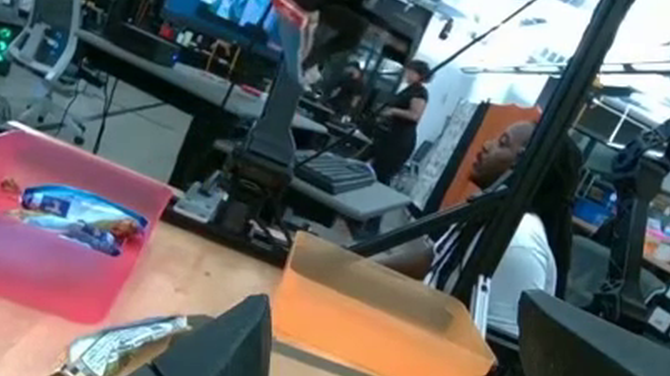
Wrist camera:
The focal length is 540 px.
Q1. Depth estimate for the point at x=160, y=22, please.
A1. around 46.9in

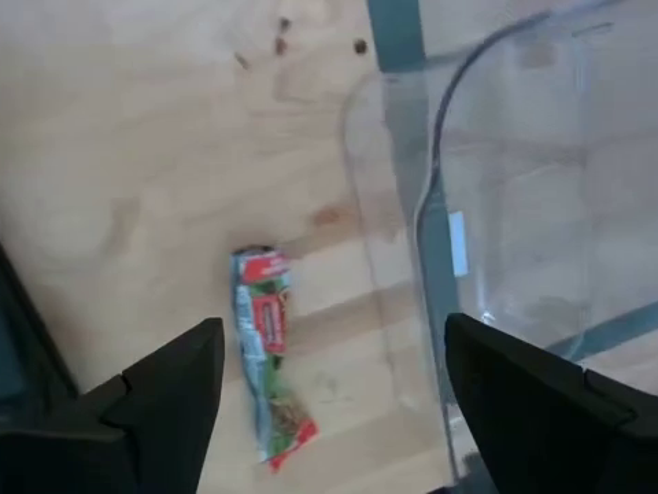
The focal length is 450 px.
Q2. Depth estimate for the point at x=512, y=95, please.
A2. around 10.1in

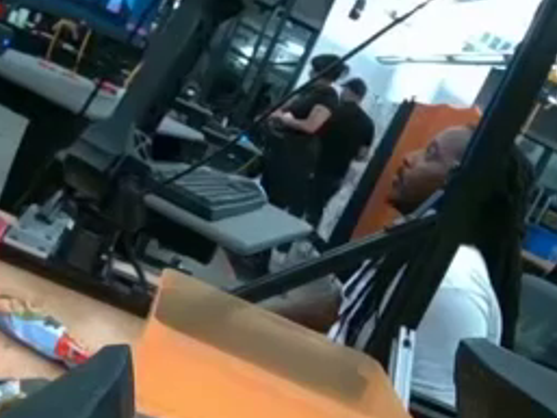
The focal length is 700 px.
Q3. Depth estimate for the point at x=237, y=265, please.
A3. around 43.3in

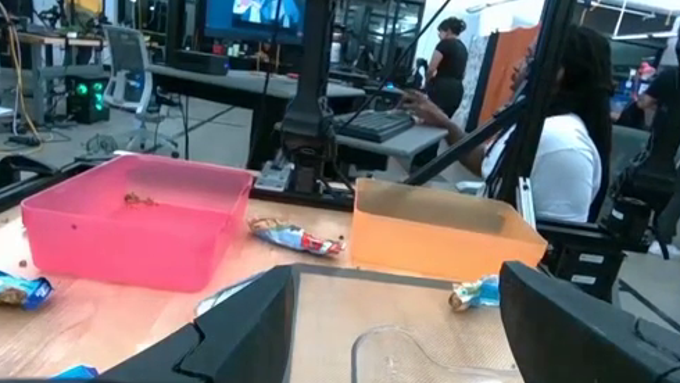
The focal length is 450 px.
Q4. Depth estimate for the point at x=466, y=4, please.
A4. around 171.9in

